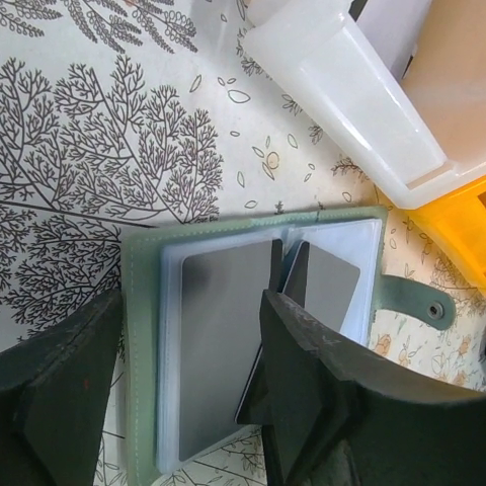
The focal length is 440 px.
State the lateral offset of the card holder located at (144, 334) with respect to the gripper tips. No need to be exact. -> 2 cm to the left
